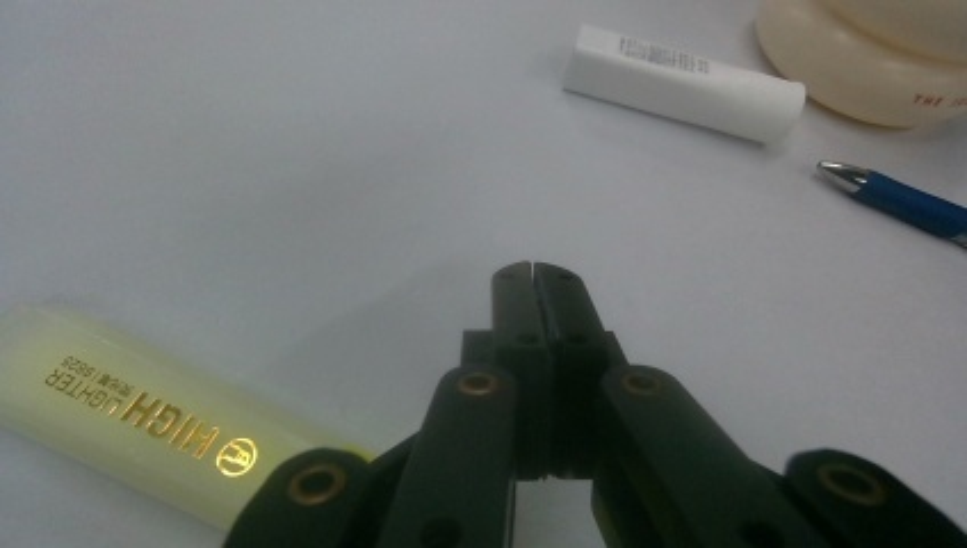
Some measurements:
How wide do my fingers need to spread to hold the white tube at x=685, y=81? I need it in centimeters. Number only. 2.4
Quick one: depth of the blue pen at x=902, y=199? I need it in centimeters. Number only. 18.5
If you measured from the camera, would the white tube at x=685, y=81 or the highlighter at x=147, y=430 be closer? highlighter
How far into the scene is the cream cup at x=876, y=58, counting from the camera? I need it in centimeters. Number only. 19.6
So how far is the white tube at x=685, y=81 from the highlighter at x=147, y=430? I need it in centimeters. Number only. 19.9
